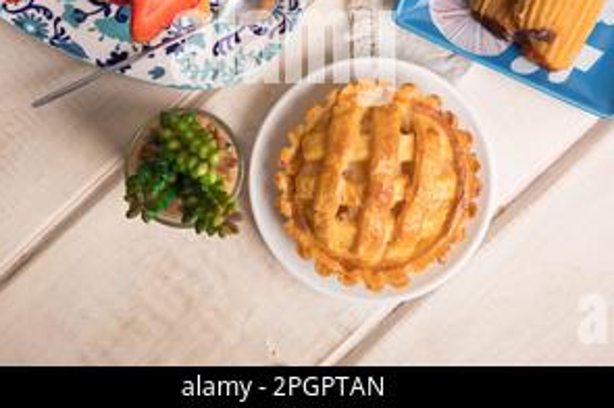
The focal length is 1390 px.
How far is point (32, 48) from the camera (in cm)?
82.2
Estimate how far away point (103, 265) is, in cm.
84.1
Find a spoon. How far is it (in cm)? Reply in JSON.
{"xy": [229, 11], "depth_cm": 81.2}
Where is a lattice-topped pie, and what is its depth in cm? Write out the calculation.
Pixel: (377, 184)
Edges: (325, 275), (427, 96)
Apparent size = √((427 - 325)² + (275 - 96)²) = 206 px
Actual size ≈ 11.9 cm
Depth = focal length · actual size / apparent size = 1390 · 11.9 / 206 = 80.3 cm
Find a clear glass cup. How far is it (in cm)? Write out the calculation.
Pixel: (223, 144)
Edges: (128, 161), (240, 153)
Apparent size = √((240 - 128)² + (161 - 153)²) = 112 px
Actual size ≈ 6.6 cm
Depth = focal length · actual size / apparent size = 1390 · 6.6 / 112 = 81.9 cm
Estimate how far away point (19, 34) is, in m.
0.821
